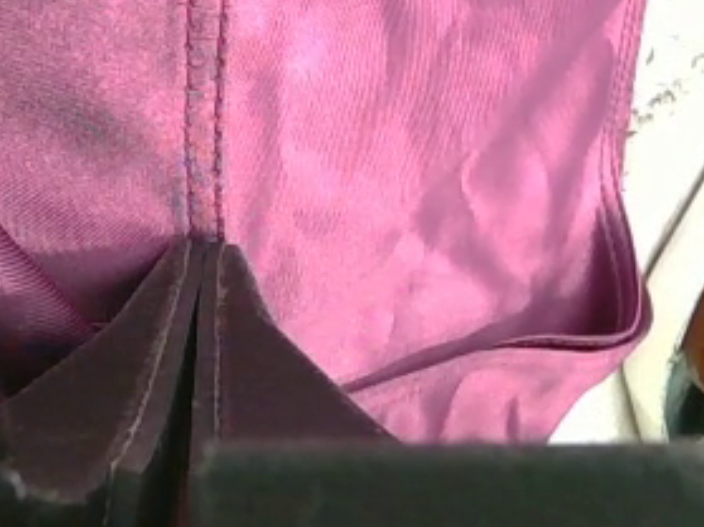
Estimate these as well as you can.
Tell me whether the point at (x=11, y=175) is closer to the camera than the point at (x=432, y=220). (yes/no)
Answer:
yes
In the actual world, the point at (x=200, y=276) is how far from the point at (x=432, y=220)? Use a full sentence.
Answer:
The vector from the point at (x=200, y=276) to the point at (x=432, y=220) has a length of 3.6 inches.
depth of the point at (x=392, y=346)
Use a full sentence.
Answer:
Relative to the camera, the point at (x=392, y=346) sits at a depth of 8.5 inches.
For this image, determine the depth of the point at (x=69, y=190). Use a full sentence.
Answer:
The point at (x=69, y=190) has a depth from the camera of 4.9 inches.
